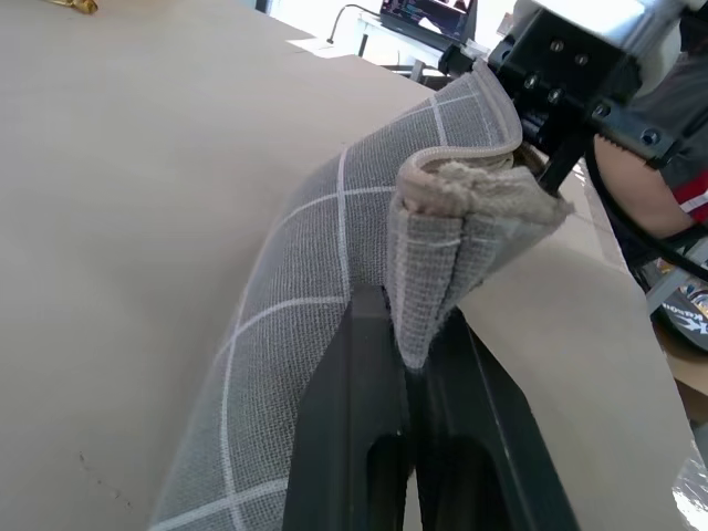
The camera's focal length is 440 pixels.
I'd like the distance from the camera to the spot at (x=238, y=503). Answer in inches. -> 3.1 in.
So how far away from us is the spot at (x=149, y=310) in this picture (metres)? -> 0.157 m.
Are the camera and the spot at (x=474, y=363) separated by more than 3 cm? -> Yes.
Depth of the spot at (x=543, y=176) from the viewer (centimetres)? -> 19.0 cm.
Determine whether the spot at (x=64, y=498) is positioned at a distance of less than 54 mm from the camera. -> No.
